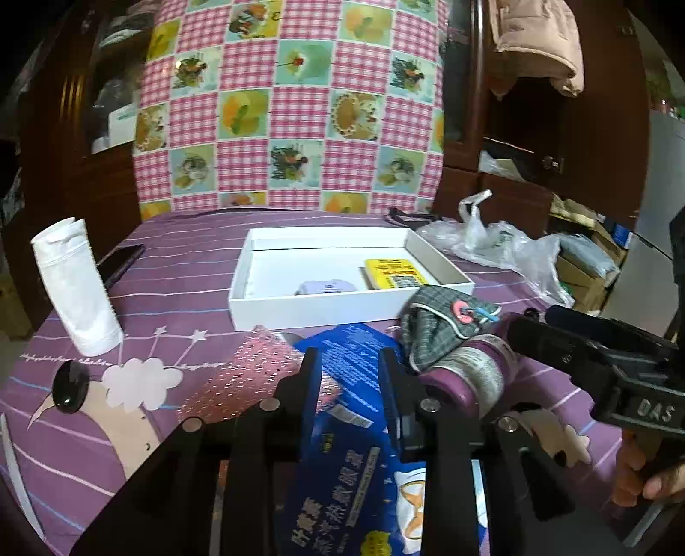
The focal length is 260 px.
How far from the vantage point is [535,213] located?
0.73 m

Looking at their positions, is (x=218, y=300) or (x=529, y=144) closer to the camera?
(x=218, y=300)

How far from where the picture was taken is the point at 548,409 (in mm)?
172

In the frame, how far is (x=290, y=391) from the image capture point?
8.6 cm

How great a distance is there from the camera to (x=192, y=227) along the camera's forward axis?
482 millimetres

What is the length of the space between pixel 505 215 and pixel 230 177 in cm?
79.0

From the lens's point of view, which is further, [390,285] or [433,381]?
[390,285]

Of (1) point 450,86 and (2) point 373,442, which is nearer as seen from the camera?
(2) point 373,442

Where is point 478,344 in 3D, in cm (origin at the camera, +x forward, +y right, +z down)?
(17.5, 9.7, 4.3)

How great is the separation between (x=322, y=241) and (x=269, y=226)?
0.16 metres

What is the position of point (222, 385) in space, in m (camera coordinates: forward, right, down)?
(0.152, -0.084, 0.066)

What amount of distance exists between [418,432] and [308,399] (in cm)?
3.9

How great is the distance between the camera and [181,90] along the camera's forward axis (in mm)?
371

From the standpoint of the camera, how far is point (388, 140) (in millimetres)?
533

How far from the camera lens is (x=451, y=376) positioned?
0.485 feet

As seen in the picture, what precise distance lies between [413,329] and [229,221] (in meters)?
0.46

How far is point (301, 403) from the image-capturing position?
3.11 inches

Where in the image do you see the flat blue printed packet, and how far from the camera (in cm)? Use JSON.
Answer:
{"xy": [343, 432], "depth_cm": 14.3}
